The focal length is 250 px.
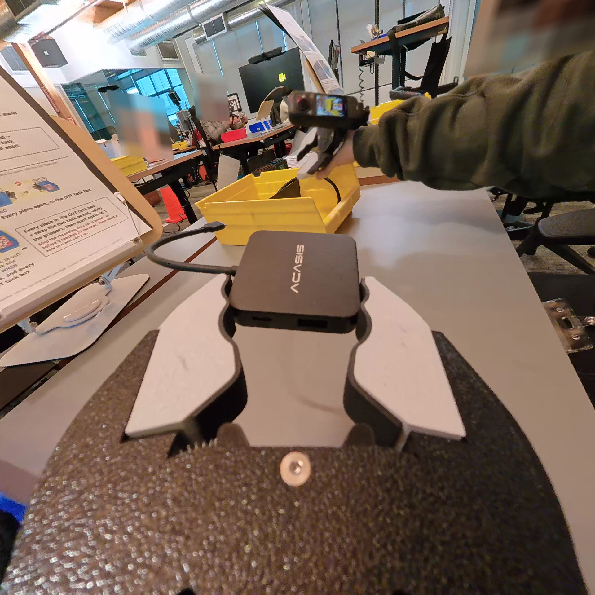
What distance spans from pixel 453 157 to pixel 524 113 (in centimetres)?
7.8

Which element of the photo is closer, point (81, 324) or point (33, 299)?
point (33, 299)

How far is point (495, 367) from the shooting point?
0.744 feet

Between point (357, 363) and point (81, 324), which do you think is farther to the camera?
point (81, 324)

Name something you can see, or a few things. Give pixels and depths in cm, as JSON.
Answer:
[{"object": "bin", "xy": [277, 209], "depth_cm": 45.1}, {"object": "grey table", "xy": [434, 290], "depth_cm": 32.2}, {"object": "office chair", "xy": [563, 231], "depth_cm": 38.1}, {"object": "stand", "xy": [58, 209], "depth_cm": 36.0}, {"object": "black switch box", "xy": [294, 267], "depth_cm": 12.5}]

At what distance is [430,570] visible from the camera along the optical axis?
0.038m

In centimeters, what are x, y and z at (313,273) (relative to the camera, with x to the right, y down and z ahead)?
(0.8, -1.2, 12.2)

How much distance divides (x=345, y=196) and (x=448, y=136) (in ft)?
0.665

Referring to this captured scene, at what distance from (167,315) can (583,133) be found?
587 mm

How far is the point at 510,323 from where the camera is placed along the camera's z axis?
10.22 inches

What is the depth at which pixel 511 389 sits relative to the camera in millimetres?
210

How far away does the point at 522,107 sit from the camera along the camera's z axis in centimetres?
30.1

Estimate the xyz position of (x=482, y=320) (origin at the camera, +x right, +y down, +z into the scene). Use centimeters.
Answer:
(20.1, 2.5, 27.0)

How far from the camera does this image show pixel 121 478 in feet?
0.167

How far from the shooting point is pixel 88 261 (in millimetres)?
361

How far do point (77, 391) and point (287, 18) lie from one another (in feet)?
4.896

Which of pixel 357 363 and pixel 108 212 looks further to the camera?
pixel 108 212

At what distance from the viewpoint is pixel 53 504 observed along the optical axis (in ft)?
0.155
